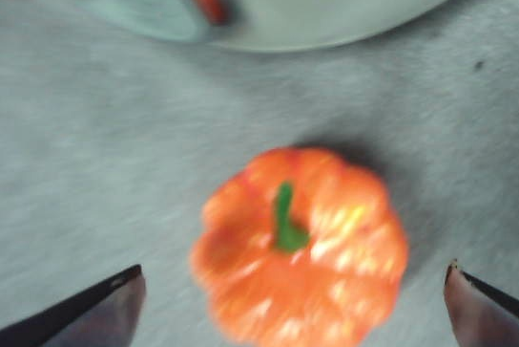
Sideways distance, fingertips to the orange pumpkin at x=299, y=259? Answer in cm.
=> Right 0.1 centimetres.
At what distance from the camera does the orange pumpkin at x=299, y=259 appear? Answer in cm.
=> 15.1 centimetres.
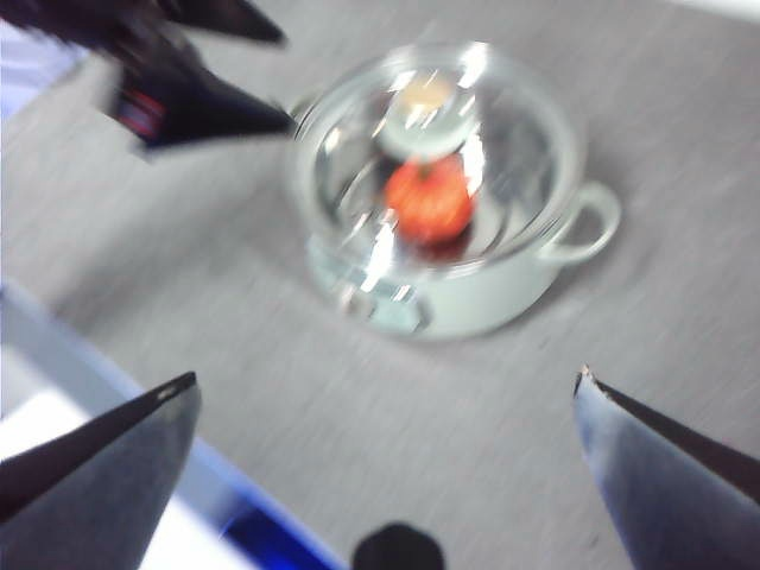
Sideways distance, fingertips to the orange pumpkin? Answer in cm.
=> Right 3.5 centimetres.
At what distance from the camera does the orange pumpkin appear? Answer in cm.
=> 46.3 centimetres.
